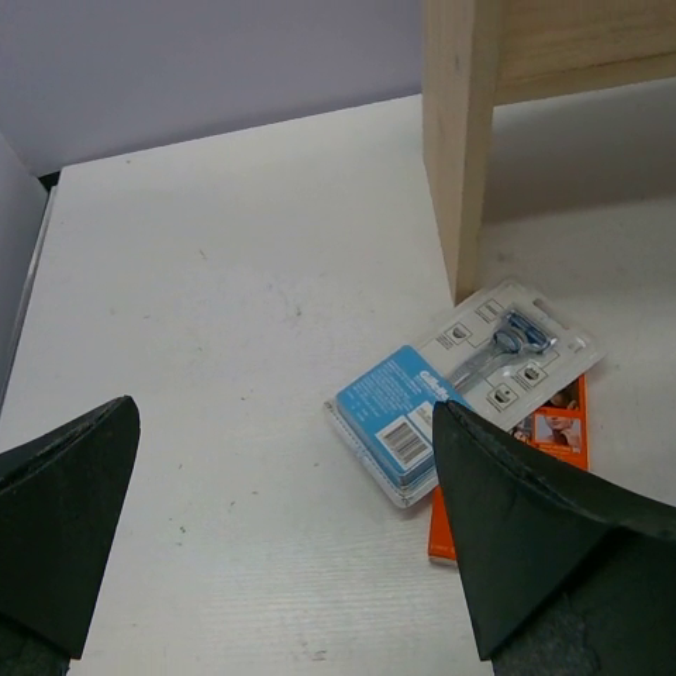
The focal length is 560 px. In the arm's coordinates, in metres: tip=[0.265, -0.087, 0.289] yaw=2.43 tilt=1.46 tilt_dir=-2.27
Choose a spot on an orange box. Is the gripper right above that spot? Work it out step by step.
Orange box: pixel (554, 428)
Spot straight below the gripper: (370, 586)
Error right in the image: about 0.135 m
Error up in the image: about 0.095 m
Image right, in the arm's axes = (cos(yaw), sin(yaw)) = (cos(2.43), sin(2.43)) = (-0.757, 0.653)
Image up, in the arm's axes = (-sin(yaw), cos(yaw)) = (-0.653, -0.757)
Move = error right * image right + error up * image up = 0.135 * (-0.757, 0.653) + 0.095 * (-0.653, -0.757) = (-0.164, 0.016) m
Goal = tip + move = (0.265, -0.087) + (-0.164, 0.016) = (0.101, -0.071) m
Distance to move = sqrt((-0.164)^2 + 0.016^2) = 0.165 m
Lined up (within 0.02 m)? 0.165 >= 0.02, so no
